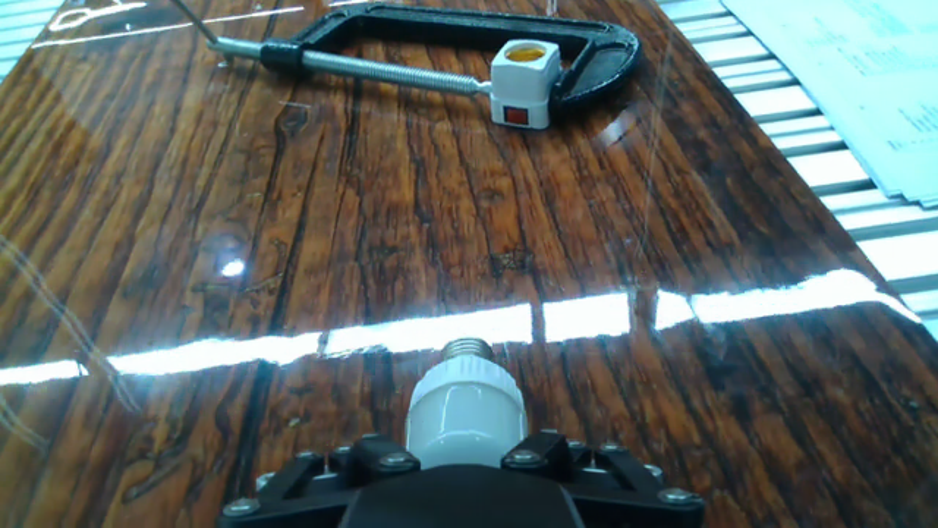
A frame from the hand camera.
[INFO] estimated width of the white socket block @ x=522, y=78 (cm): 4.1
